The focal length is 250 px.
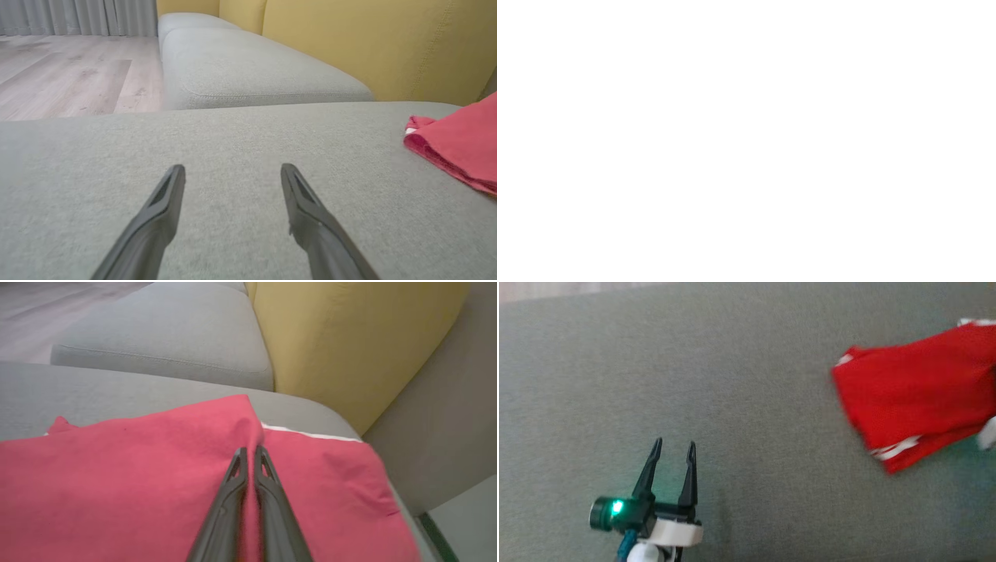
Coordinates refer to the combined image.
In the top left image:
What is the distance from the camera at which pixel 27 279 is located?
0.399 feet

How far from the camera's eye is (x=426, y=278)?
0.514ft

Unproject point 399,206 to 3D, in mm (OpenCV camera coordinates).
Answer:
(128, 56, 211)

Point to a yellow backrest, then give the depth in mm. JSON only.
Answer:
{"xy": [386, 26], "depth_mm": 725}

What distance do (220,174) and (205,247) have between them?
7.6 cm

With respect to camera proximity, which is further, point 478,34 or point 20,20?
point 20,20

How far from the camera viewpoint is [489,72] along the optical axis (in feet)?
2.311

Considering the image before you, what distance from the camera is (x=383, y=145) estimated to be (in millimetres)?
300

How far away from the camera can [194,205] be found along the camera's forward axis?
18.6 cm

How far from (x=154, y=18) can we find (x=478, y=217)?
11.709ft

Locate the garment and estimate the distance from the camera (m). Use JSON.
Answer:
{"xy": [492, 142], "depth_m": 0.255}

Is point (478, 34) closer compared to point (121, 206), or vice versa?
point (121, 206)

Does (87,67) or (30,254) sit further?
(87,67)

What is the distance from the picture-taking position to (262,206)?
0.193m

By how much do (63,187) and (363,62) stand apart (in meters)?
0.849

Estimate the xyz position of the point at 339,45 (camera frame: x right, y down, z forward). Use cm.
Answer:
(32.1, -33.5, 90.2)

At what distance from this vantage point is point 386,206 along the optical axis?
20.9 centimetres

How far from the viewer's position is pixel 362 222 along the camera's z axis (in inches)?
7.51

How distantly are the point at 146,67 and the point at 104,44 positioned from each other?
1.058m
